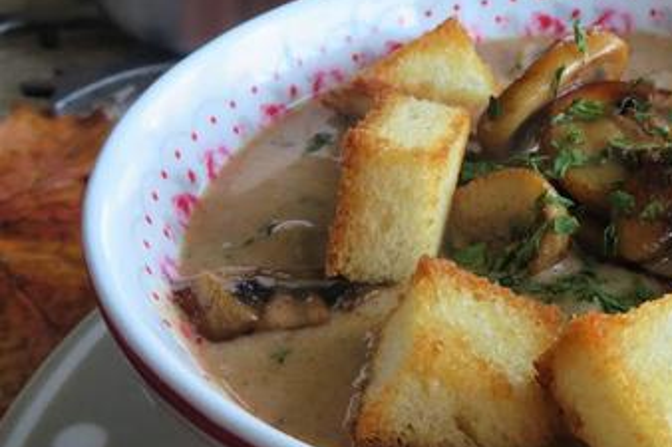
Query: Depth estimate for the browned mushroom slice near (x=615, y=136), please. [meters] Just the number.
Result: 0.220
Query: In this picture, how far from the camera is the dark mushroom piece near (x=255, y=300) in meters? Just the number.
Result: 0.203
